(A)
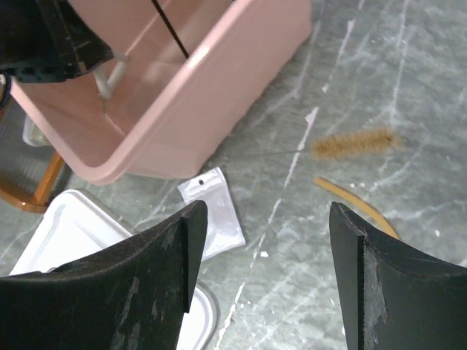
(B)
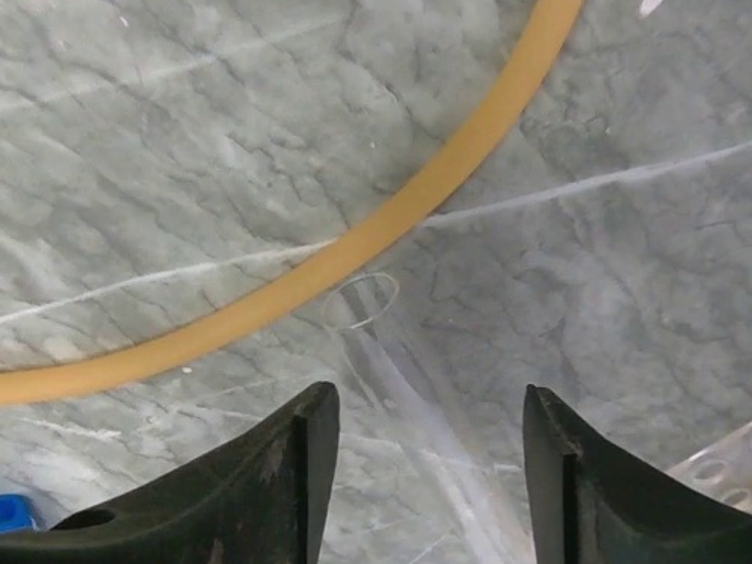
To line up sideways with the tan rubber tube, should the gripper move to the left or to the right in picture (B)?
Left

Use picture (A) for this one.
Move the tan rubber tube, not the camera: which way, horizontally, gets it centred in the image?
Left

